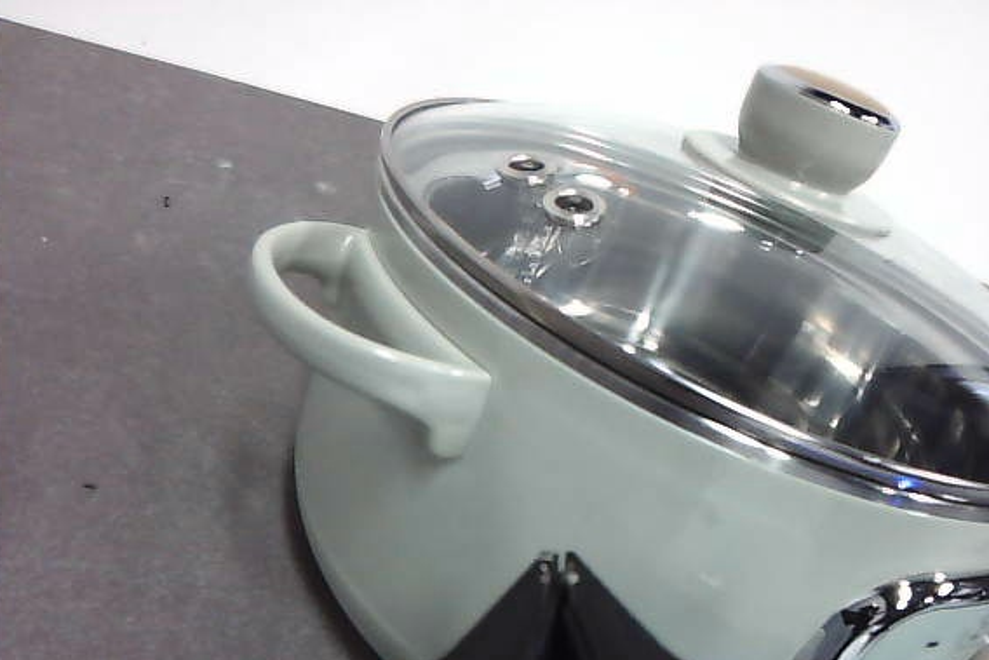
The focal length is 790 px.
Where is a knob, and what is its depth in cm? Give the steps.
Location: (814, 129)
Edges: (744, 100), (882, 158)
Span in the image = √((882 - 744)² + (158 - 100)²) = 150 px
Physical span ≈ 4.4 cm
Depth = focal length · physical span / span in the image = 790 · 4.4 / 150 = 23.2 cm
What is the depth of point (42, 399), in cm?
29.4
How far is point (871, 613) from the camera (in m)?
0.19
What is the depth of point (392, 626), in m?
0.23
